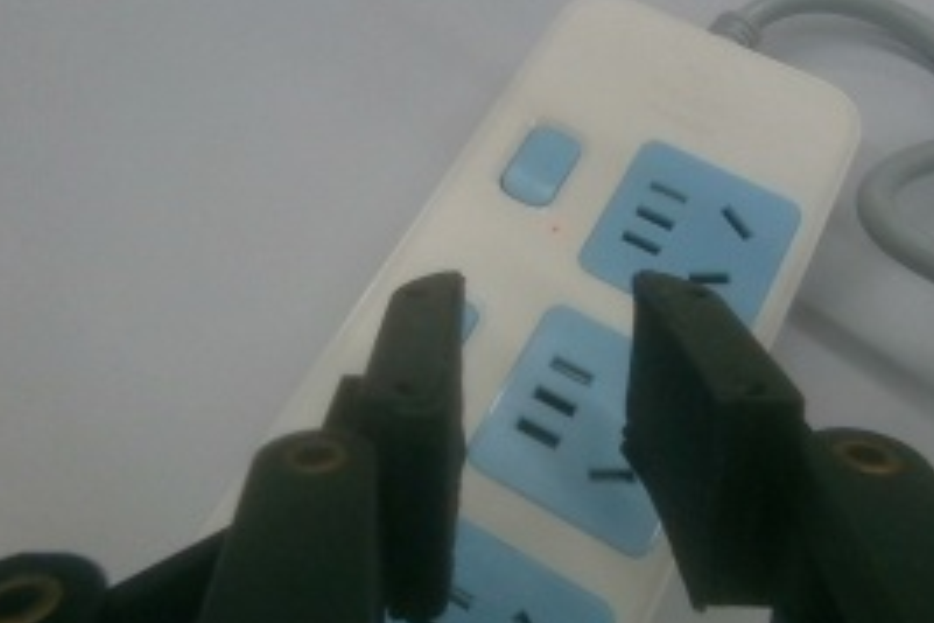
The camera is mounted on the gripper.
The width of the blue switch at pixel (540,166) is 12mm.
